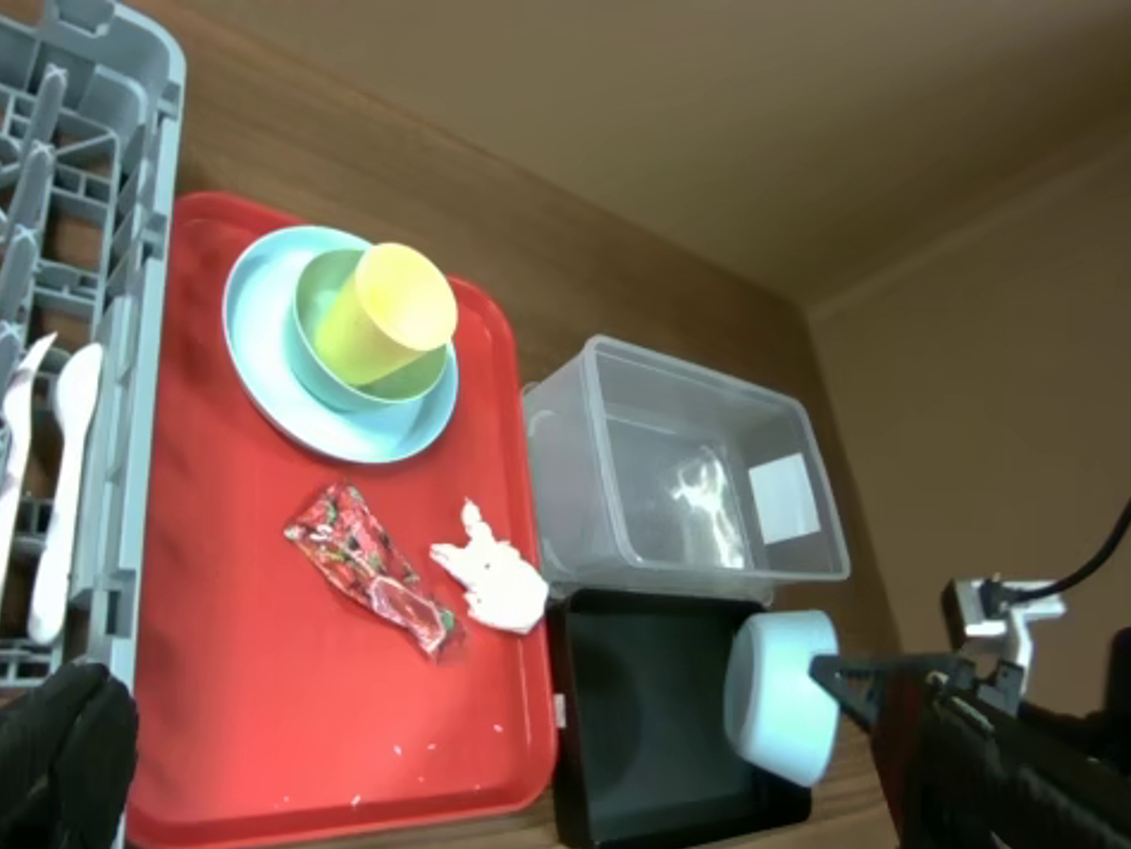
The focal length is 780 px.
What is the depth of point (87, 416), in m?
0.40
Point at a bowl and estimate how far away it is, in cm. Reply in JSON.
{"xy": [411, 382], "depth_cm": 53.1}
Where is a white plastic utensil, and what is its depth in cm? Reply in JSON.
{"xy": [77, 389], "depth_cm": 39.6}
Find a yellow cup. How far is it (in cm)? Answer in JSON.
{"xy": [390, 320], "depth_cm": 48.1}
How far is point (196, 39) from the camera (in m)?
0.59
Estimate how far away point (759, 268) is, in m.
1.01
